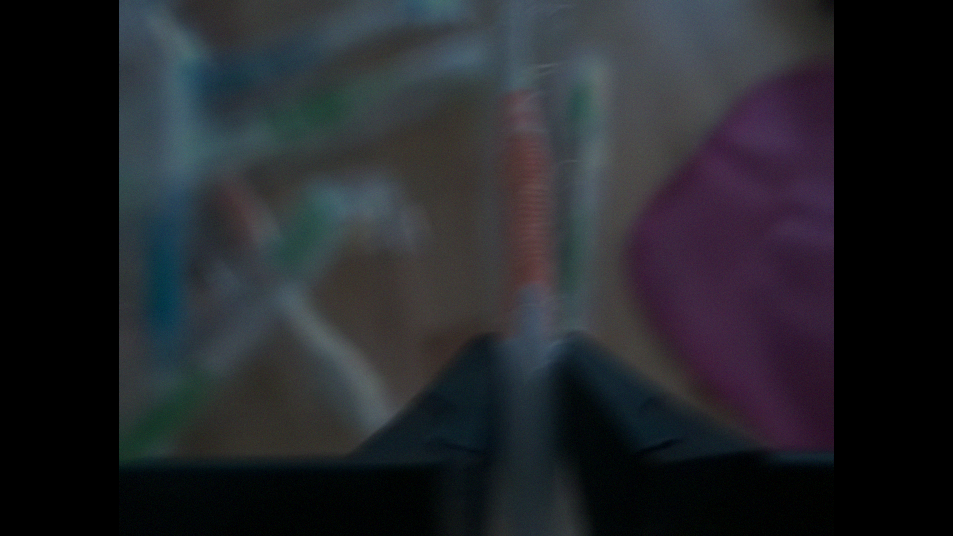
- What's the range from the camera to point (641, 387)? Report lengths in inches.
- roughly 3.0in
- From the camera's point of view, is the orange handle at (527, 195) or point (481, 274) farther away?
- point (481, 274)
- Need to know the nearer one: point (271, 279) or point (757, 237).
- point (271, 279)
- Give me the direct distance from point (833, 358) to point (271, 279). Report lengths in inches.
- roughly 8.1in
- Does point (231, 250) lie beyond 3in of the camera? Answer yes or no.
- yes
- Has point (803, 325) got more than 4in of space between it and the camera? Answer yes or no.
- yes
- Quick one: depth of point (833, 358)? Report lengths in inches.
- roughly 6.9in
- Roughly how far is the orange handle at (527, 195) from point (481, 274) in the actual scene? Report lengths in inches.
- roughly 3.2in
